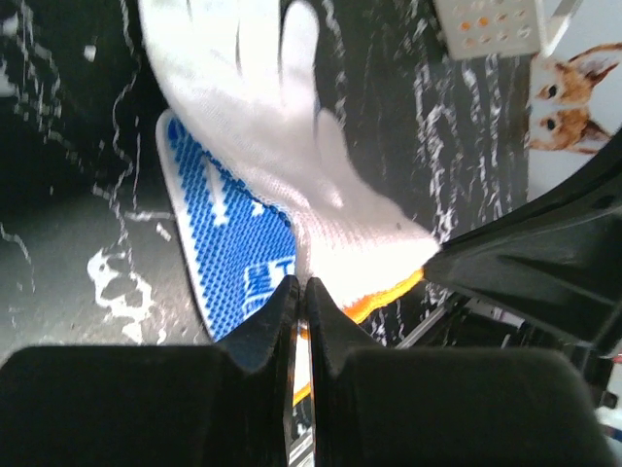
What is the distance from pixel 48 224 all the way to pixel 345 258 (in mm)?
132

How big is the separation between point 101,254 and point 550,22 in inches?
15.71

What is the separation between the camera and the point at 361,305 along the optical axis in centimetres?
16.8

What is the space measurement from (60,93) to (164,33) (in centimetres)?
5.6

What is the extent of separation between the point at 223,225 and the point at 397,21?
0.224 m

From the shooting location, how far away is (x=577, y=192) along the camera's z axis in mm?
171

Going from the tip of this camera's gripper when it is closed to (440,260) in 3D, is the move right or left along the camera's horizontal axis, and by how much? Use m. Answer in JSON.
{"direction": "right", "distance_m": 0.069}

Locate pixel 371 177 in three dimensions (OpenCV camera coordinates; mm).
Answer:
(56, -49, 315)

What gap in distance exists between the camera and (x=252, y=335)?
8.7 cm

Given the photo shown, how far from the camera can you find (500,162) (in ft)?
1.591

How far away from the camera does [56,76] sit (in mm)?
161

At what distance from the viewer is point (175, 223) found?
20.7 cm

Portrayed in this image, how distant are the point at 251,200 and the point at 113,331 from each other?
0.339 ft

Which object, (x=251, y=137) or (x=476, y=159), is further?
(x=476, y=159)

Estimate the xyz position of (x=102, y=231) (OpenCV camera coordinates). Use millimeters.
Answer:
(-97, -3, 183)

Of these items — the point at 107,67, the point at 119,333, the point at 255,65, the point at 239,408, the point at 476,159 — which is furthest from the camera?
the point at 476,159

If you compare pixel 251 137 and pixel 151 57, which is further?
pixel 251 137

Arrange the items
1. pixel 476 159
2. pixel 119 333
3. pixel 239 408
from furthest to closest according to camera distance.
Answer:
pixel 476 159 > pixel 119 333 > pixel 239 408

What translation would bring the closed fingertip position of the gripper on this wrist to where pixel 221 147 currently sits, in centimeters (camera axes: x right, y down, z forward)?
(-4.2, -6.5, 4.9)

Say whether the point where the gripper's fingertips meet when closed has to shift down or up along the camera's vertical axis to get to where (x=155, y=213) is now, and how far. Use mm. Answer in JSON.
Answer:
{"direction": "up", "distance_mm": 31}

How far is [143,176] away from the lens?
0.630ft

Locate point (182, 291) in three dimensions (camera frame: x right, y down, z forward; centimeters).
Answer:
(-6.9, 3.1, 21.6)

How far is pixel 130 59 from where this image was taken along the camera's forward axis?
0.589 ft

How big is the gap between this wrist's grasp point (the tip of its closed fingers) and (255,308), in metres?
0.104

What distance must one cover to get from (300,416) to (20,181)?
24.9cm

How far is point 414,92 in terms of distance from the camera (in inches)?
13.22

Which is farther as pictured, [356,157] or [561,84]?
[561,84]
